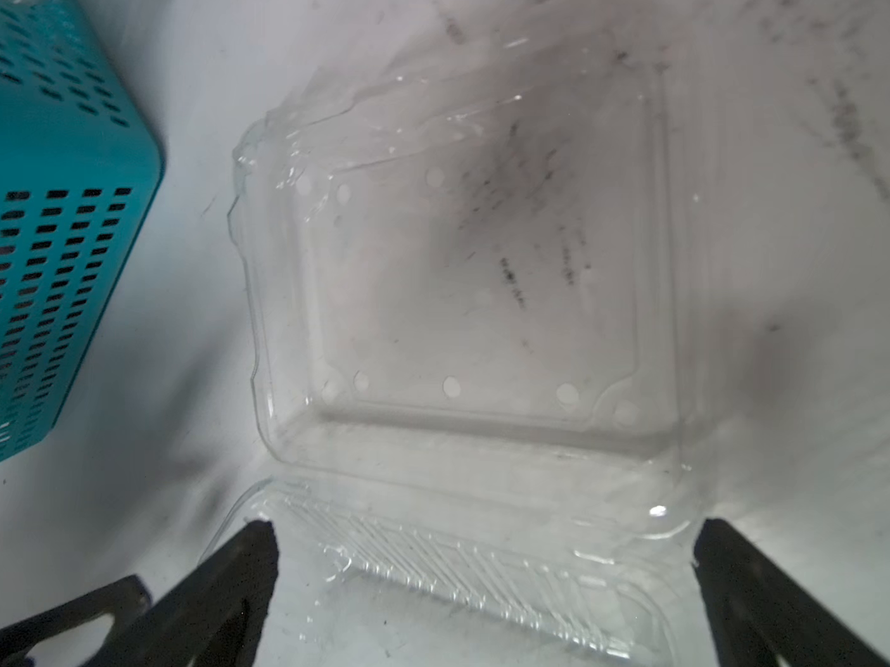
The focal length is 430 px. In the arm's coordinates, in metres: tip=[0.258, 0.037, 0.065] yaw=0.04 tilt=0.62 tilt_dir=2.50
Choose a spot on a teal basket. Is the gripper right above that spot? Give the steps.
Teal basket: at (18, 146)
Going straight down, the gripper lands at: (568, 449)
Gap right in the image ≈ -0.209 m
Gap up in the image ≈ 0.100 m
Image right, in the arm's axes = (cos(yaw), sin(yaw)) = (cos(0.04), sin(0.04)) = (0.999, 0.040)
Image up, in the arm's axes = (-sin(yaw), cos(yaw)) = (-0.040, 0.999)
Move = gap right × image right + gap up × image up = -0.209 × (0.999, 0.040) + 0.100 × (-0.040, 0.999) = (-0.213, 0.092) m
New position = tip + move = (0.258, 0.037) + (-0.213, 0.092) = (0.045, 0.129) m
Length of the move = √((-0.213)² + 0.092²) = 0.232 m
Lined up (within 0.02 m)? 0.232 ≥ 0.02, so no
